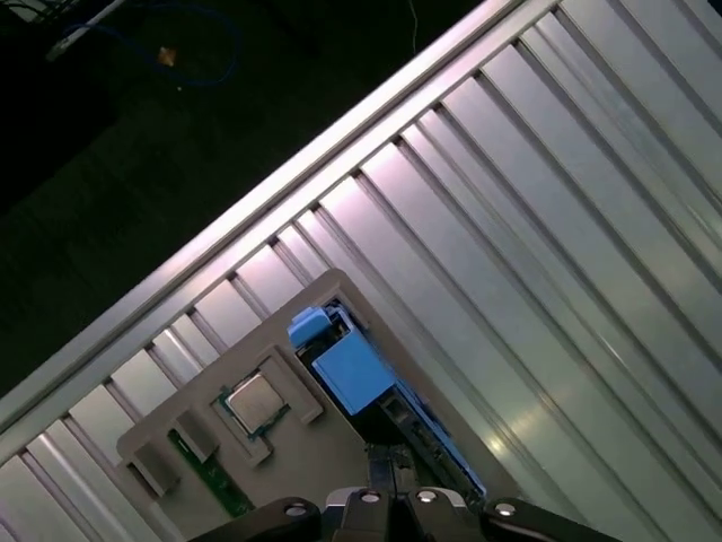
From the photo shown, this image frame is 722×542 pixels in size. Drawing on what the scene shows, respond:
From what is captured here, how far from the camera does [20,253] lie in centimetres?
111.1

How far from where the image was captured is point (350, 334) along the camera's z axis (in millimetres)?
172

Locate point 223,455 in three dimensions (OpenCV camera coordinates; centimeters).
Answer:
(-9.8, 12.8, 31.6)

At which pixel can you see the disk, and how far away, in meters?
(353, 370), 0.171 meters

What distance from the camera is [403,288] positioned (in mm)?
330

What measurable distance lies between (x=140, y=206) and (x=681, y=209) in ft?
3.69

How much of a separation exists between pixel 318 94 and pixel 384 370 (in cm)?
108.6

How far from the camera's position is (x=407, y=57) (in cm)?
113.7

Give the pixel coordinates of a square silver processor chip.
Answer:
[254, 399]

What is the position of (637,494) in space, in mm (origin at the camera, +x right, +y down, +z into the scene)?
(208, 164, 331)

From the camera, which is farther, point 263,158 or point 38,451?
point 263,158

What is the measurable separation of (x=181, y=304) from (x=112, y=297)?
92.5 cm

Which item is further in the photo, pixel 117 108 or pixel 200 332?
pixel 117 108

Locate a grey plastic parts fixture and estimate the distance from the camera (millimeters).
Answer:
(271, 452), 310 millimeters

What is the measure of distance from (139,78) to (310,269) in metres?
1.08

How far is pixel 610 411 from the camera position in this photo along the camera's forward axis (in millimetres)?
332

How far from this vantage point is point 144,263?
1.11 metres

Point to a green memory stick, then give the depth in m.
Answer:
[216, 480], 0.298 m

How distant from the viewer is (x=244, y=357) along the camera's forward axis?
0.32 metres

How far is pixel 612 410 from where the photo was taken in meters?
0.33

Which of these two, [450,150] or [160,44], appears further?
[160,44]
